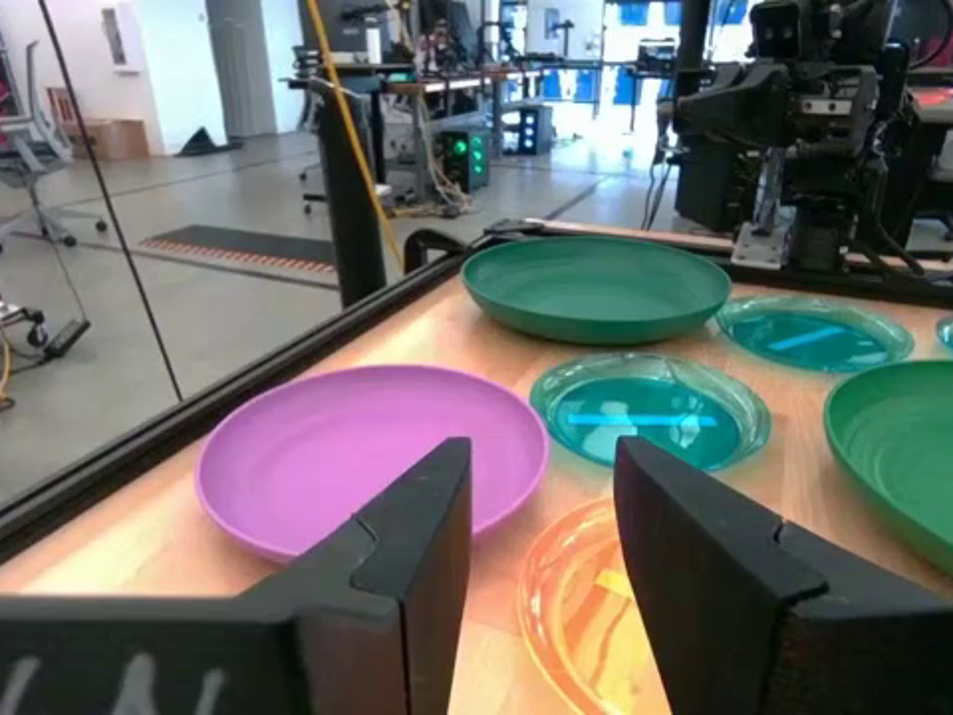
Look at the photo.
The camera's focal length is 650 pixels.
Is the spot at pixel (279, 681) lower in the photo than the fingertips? Yes.
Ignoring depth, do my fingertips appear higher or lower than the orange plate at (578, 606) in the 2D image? In the 2D image, the fingertips appear higher than the orange plate at (578, 606).
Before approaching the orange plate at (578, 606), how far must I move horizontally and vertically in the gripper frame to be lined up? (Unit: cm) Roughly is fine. Move the gripper 3 cm right and 15 cm down.
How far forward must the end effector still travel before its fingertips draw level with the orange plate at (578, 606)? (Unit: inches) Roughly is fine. About 5 in along the axis.
